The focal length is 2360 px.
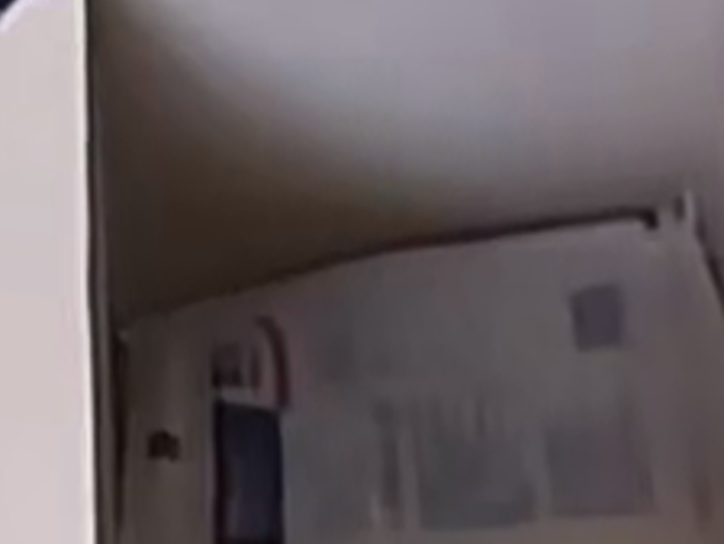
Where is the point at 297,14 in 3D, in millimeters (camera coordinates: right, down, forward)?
(-21, -83, 760)

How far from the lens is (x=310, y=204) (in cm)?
83.3

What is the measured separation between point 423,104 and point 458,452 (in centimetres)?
11.8

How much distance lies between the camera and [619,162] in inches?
32.05

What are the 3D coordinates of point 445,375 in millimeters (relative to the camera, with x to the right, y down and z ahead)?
(29, 35, 809)

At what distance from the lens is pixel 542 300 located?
0.830 m

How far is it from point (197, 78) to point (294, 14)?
1.63 inches

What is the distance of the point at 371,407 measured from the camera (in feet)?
2.626

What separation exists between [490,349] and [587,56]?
108mm

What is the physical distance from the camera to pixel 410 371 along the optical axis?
0.810m

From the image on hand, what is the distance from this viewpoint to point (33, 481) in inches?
31.35

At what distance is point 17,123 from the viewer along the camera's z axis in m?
0.716

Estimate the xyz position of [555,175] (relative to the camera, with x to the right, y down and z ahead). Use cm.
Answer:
(6.7, -3.4, 82.5)

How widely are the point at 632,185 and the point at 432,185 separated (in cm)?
6.9

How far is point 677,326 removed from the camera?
0.803m

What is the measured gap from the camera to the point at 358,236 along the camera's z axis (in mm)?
845

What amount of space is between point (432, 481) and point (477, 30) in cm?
15.0

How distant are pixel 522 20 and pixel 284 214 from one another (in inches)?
4.67
